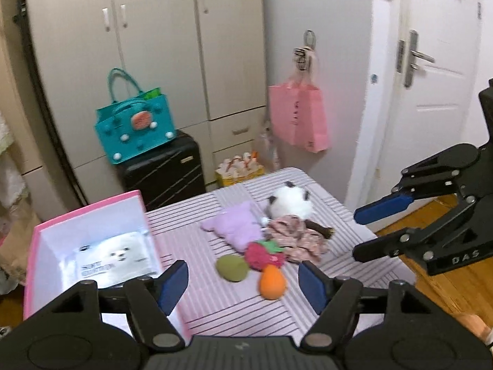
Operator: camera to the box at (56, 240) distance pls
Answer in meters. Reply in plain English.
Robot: The box at (56, 240) lies at roughly 0.376 meters from the camera.
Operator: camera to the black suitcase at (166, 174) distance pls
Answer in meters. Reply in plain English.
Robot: The black suitcase at (166, 174) lies at roughly 1.034 meters from the camera.
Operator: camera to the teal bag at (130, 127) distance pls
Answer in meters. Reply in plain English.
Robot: The teal bag at (130, 127) lies at roughly 0.890 meters from the camera.
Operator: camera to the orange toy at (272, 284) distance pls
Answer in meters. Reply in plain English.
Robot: The orange toy at (272, 284) lies at roughly 0.352 meters from the camera.
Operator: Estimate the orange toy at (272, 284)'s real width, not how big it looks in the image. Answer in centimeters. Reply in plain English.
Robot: The orange toy at (272, 284) is approximately 4.0 centimeters in width.
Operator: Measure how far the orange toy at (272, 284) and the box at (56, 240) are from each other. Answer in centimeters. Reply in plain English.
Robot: The segment joining the orange toy at (272, 284) and the box at (56, 240) has a length of 37.6 centimeters.
